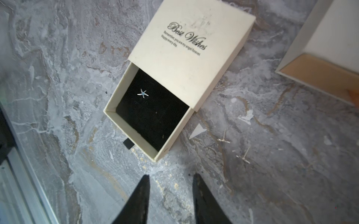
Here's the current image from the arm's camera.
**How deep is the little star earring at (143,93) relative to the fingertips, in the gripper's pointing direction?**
Around 2.8 inches to go.

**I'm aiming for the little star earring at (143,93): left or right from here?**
From what I can see, left.

